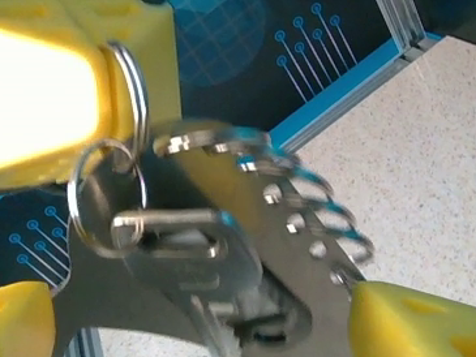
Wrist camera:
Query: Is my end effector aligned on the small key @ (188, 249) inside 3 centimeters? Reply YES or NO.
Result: YES.
